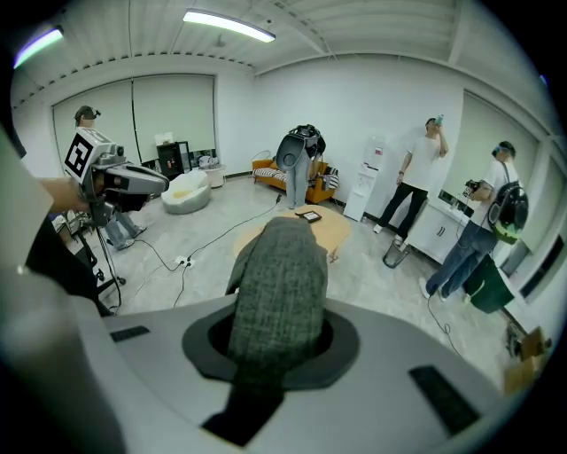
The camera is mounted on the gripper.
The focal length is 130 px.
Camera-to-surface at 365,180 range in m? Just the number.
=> 1.63
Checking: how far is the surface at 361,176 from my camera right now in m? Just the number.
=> 1.64
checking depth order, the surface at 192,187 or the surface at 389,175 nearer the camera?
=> surface at 389,175
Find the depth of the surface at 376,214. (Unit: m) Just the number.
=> 1.93
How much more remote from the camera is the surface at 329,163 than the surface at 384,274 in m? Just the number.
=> 1.06
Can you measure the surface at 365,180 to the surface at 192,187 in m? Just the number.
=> 2.66
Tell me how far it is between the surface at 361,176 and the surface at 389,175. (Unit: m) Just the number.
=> 0.48
